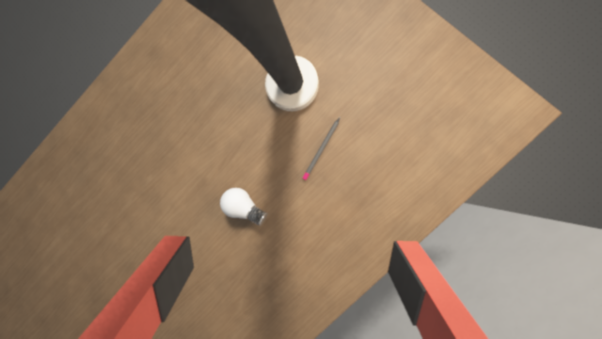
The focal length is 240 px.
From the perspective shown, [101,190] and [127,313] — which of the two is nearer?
[127,313]

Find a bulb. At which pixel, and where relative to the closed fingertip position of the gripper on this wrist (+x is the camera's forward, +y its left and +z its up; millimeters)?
(241,206), offset (260, 91, -15)

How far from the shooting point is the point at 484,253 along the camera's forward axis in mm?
719

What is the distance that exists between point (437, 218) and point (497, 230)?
565 millimetres

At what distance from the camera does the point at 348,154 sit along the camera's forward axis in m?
0.405

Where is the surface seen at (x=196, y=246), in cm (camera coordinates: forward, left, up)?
(44.4, 19.2, -14.0)

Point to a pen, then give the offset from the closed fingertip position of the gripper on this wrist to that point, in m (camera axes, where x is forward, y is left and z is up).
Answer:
(321, 149), offset (0.277, -0.038, 0.079)

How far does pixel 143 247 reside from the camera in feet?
1.514

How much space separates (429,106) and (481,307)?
20.71 inches

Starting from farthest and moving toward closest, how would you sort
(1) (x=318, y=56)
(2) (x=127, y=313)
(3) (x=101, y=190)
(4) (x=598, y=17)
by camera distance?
(4) (x=598, y=17), (3) (x=101, y=190), (1) (x=318, y=56), (2) (x=127, y=313)

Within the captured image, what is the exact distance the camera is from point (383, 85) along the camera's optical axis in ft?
1.315

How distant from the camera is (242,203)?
389mm

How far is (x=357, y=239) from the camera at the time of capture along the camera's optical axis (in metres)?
0.397

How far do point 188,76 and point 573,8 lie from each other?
1663 millimetres

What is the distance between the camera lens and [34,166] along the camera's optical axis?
511 mm

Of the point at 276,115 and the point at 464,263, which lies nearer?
the point at 276,115

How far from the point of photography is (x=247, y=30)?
6.74 inches

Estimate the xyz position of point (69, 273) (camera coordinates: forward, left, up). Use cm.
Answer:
(48.6, 46.5, -20.8)

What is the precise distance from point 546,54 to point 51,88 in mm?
2750
